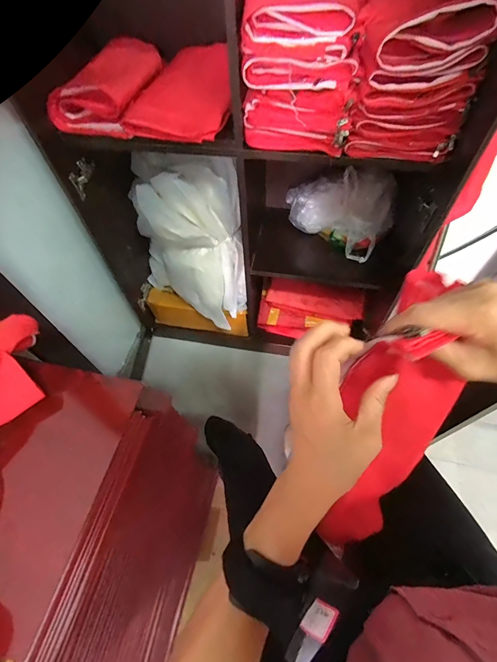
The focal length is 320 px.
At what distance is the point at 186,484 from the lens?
0.865m

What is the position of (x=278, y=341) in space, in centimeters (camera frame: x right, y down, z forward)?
(11.5, 3.9, 122.8)

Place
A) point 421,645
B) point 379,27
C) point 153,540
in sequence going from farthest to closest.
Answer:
1. point 153,540
2. point 379,27
3. point 421,645

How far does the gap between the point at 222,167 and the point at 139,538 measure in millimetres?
864

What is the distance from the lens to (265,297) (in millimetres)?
1149

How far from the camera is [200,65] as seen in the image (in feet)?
2.310

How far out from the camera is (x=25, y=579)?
0.408 m

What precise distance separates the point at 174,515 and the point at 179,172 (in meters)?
0.879

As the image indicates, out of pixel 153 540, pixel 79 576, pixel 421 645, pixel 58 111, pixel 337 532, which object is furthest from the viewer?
pixel 153 540

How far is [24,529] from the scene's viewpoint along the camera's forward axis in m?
0.421

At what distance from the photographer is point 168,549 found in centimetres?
75.6

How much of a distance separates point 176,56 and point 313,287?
0.724m

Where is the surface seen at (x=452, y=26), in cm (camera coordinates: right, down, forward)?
(28.5, -42.6, 45.2)

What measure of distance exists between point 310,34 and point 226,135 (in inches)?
7.93

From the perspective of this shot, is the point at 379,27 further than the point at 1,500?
Yes

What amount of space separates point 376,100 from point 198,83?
1.230 feet

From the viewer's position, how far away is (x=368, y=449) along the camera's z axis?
23.6cm

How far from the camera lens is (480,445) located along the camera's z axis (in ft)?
3.682

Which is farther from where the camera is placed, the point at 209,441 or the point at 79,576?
the point at 209,441

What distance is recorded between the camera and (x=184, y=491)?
2.792ft

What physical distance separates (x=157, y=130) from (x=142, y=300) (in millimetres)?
627

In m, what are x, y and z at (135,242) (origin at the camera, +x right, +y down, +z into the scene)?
(-0.374, -0.292, 1.067)

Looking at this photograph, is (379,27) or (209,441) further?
(209,441)
